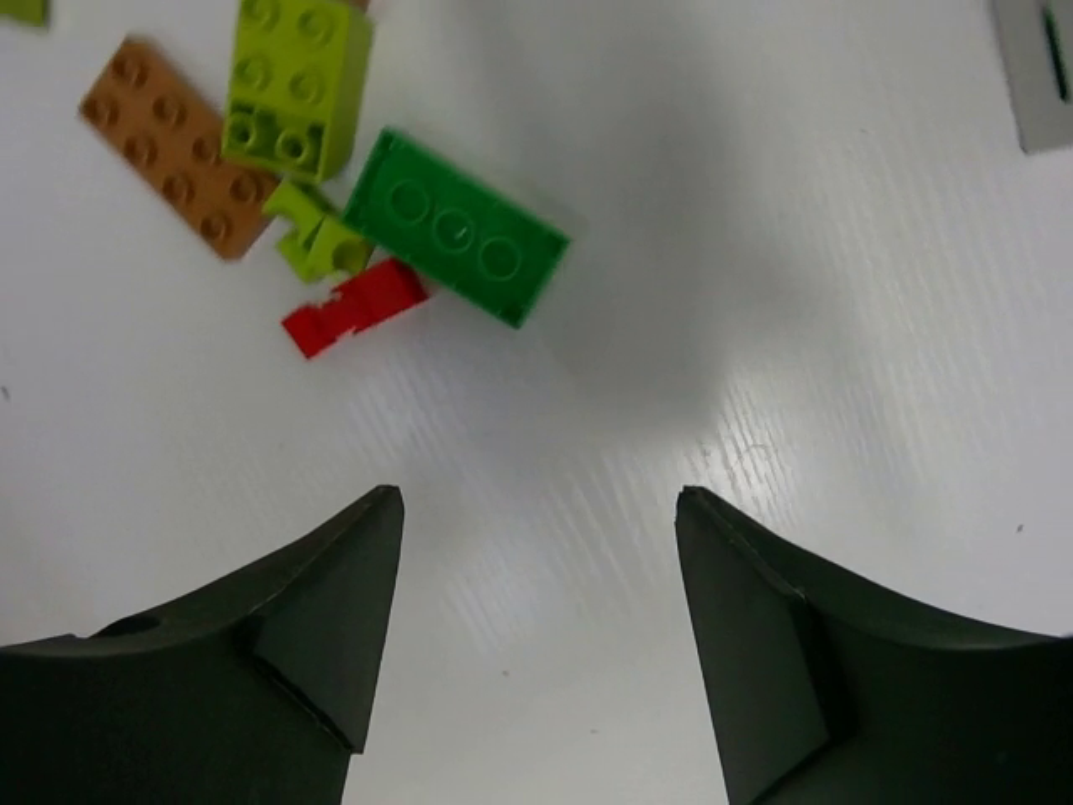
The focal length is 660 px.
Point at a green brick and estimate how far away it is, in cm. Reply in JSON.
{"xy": [456, 249], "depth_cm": 19.9}
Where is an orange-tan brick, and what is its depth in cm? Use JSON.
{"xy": [168, 145], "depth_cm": 20.2}
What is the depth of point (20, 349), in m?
0.237
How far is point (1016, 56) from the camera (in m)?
0.171
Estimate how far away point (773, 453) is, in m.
0.213
